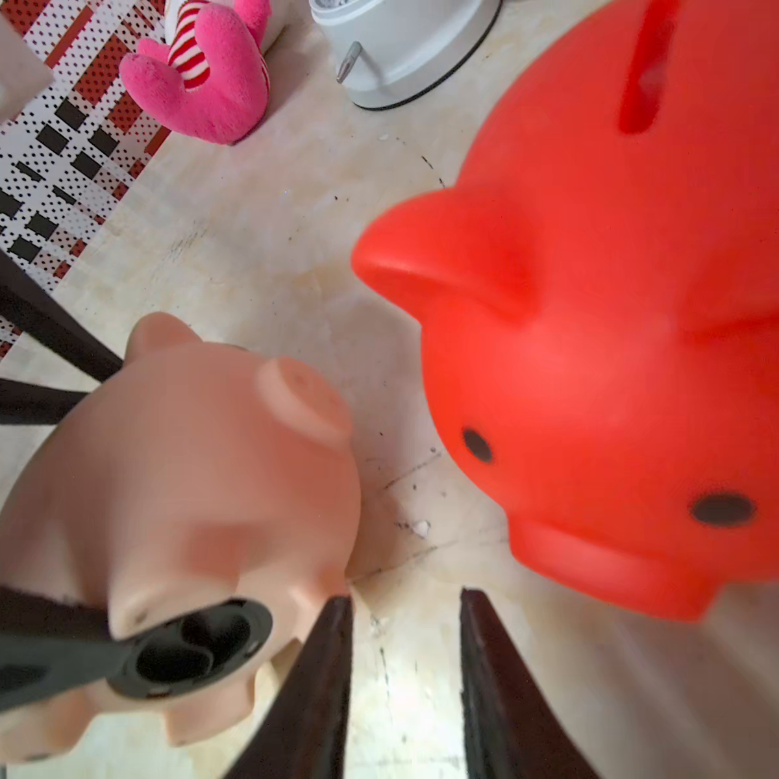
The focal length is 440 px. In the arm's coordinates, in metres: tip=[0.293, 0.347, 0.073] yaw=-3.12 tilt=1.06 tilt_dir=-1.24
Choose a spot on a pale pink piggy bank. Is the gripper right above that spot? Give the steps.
Pale pink piggy bank: pixel (185, 498)
Where the gripper would land: (491, 639)
Offset right in the image ≈ -0.047 m
Offset up in the image ≈ 0.026 m
Image right, in the arm's axes = (cos(yaw), sin(yaw)) = (cos(-3.12), sin(-3.12)) = (-1.000, -0.022)
Image up, in the arm's axes = (-sin(yaw), cos(yaw)) = (0.022, -1.000)
Move = offset right × image right + offset up × image up = -0.047 × (-1.000, -0.022) + 0.026 × (0.022, -1.000) = (0.048, -0.025) m
Target = tip + move = (0.293, 0.347) + (0.048, -0.025) = (0.341, 0.322) m
Distance to move = √(0.048² + (-0.025)²) = 0.054 m
Lined up (within 0.02 m)? 0.054 ≥ 0.02, so no
